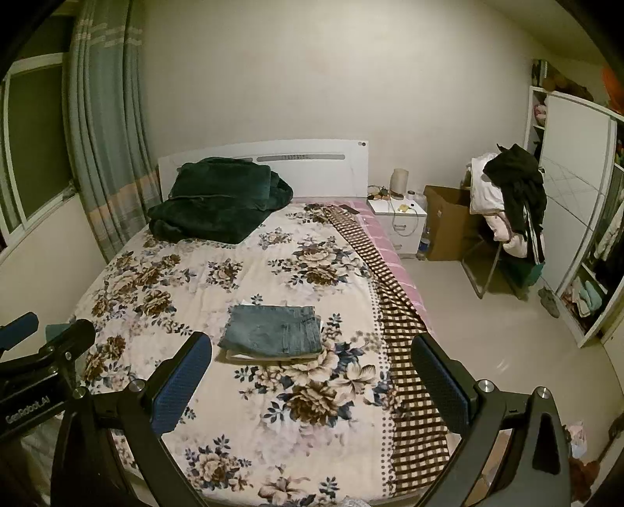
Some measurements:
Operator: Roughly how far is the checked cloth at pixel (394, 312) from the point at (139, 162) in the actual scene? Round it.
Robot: roughly 8 ft
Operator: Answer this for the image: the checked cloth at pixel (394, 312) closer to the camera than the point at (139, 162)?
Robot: yep
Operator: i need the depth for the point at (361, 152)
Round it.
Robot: roughly 6 ft
